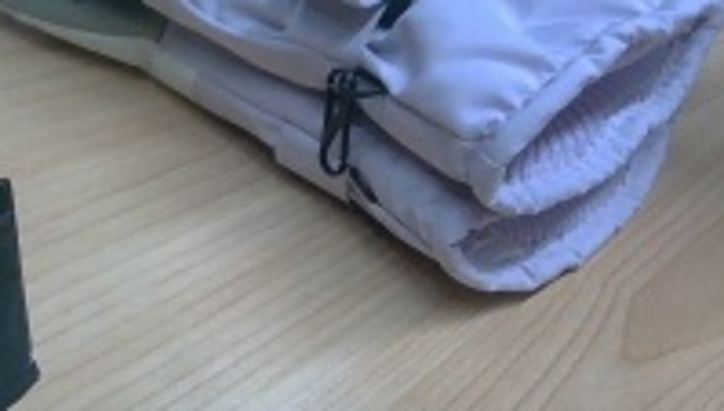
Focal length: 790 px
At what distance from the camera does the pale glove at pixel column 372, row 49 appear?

The pale glove at pixel column 372, row 49 sits about 18.6 cm away.

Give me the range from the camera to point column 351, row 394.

It's roughly 16.9 cm from the lens.

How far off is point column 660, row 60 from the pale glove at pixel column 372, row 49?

Estimated: 7.3 cm.

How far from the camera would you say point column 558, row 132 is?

Looks like 18.3 cm.

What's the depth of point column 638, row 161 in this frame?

It's roughly 22.4 cm from the lens.

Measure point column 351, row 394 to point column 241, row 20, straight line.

Roughly 10.4 cm in a straight line.

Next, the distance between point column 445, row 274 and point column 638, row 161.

About 6.6 cm, straight-line.

